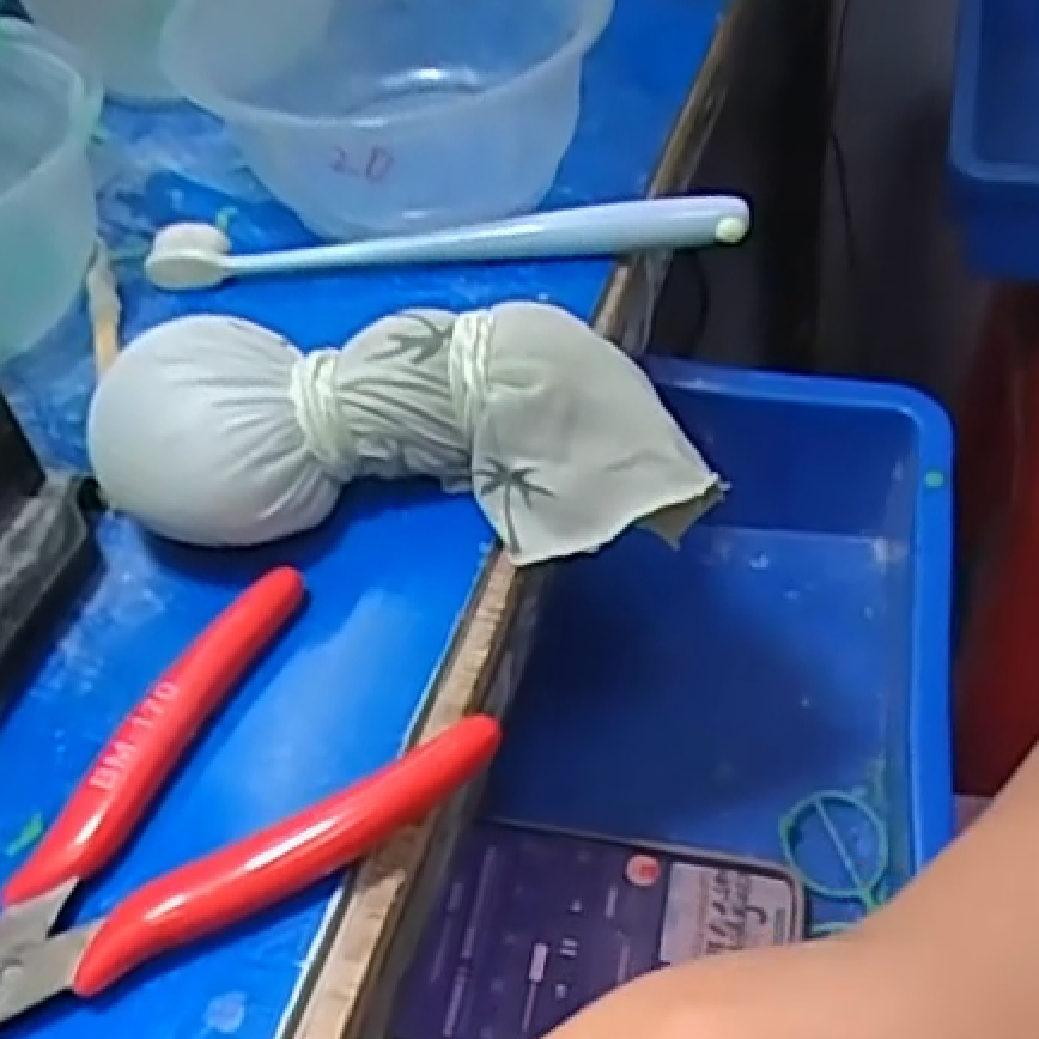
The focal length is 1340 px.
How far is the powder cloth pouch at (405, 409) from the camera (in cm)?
33.4
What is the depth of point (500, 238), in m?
0.408
